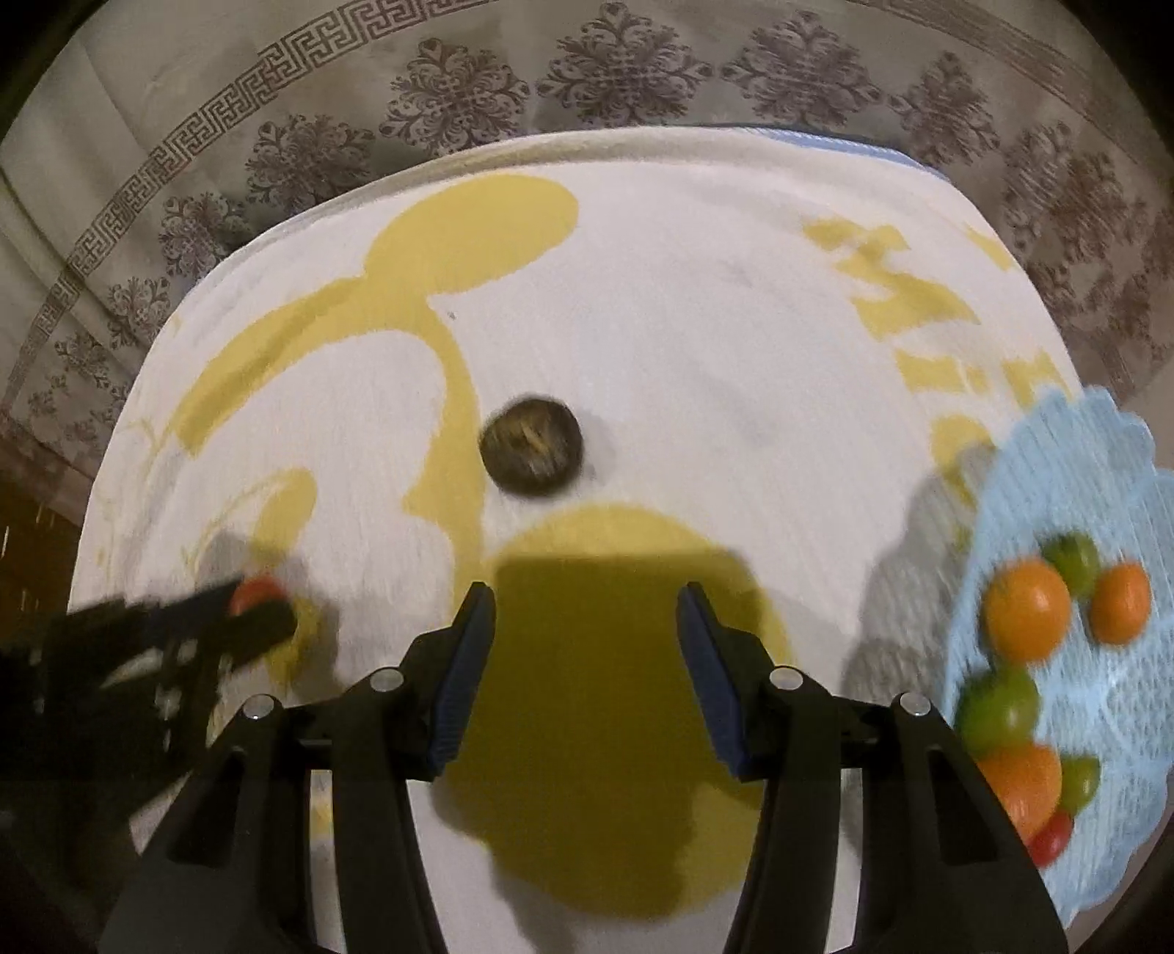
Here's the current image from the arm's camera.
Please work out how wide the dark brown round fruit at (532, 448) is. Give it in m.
0.037m

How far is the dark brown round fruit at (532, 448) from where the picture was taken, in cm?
15.6cm

